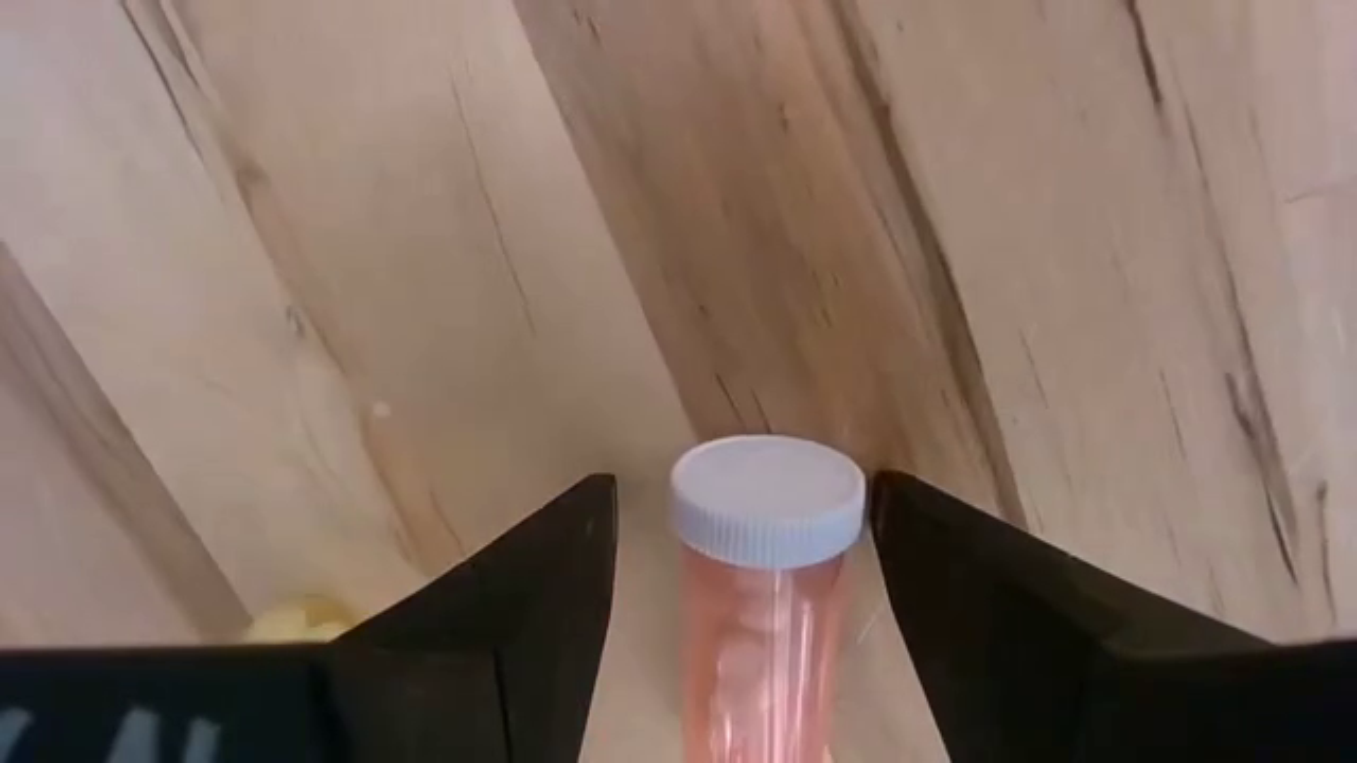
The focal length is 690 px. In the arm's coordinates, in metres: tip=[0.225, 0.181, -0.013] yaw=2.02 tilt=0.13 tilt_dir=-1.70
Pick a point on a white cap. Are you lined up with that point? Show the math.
White cap: pixel (770, 490)
Spot straight below the gripper: (760, 495)
Error right in the image ≈ 0.002 m
Error up in the image ≈ 0.006 m
Image right, in the arm's axes = (cos(yaw), sin(yaw)) = (cos(2.02), sin(2.02)) = (-0.434, 0.901)
Image up, in the arm's axes = (-sin(yaw), cos(yaw)) = (-0.901, -0.434)
Move = error right × image right + error up × image up = 0.002 × (-0.434, 0.901) + 0.006 × (-0.901, -0.434) = (-0.006, -0.001) m
Goal = tip + move = (0.225, 0.181) + (-0.006, -0.001) = (0.219, 0.180) m
Length of the move = √((-0.006)² + (-0.001)²) = 0.006 m
Lined up (within 0.02 m)? 0.006 < 0.02, so yes
